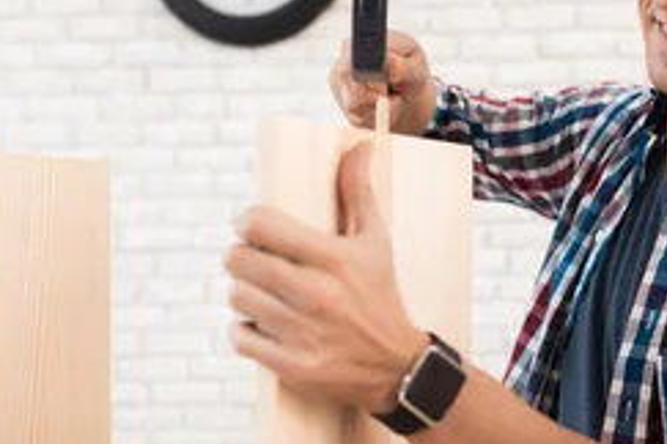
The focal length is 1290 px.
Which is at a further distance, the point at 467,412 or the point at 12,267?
the point at 12,267

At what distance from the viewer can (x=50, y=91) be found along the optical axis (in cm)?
343

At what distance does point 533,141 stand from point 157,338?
6.80 ft

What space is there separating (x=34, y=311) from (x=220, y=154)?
7.43 feet

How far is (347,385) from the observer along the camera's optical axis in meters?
0.84

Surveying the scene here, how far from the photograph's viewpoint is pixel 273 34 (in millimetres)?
3346

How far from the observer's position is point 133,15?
11.2 ft

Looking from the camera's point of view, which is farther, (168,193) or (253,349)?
(168,193)

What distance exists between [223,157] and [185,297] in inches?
15.0

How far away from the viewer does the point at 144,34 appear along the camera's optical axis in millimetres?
3412

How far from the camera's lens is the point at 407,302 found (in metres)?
1.01

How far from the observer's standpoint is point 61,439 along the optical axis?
1.18 metres

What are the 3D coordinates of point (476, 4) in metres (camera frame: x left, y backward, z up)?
(-0.37, -3.31, 0.56)

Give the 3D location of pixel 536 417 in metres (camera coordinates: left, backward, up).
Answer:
(-0.14, -0.90, -0.14)

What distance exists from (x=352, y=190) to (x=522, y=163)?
0.65 meters

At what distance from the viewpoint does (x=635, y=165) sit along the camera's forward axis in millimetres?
1327

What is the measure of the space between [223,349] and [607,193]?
86.0 inches

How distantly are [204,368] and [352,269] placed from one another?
8.60 ft

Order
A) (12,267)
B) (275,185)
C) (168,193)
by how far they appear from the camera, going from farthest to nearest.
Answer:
(168,193) > (12,267) > (275,185)

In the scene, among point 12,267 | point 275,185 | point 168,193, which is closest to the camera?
point 275,185

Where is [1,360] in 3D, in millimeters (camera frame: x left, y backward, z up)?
(286, -1128, -120)

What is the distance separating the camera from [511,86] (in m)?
3.32
